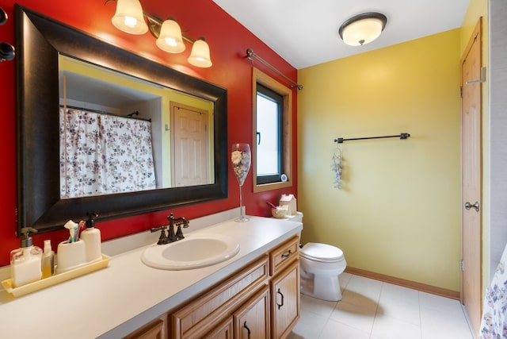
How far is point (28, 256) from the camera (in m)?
0.733
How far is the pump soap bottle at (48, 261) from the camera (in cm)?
79.0
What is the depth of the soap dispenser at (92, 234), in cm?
88.5
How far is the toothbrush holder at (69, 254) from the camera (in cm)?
81.6
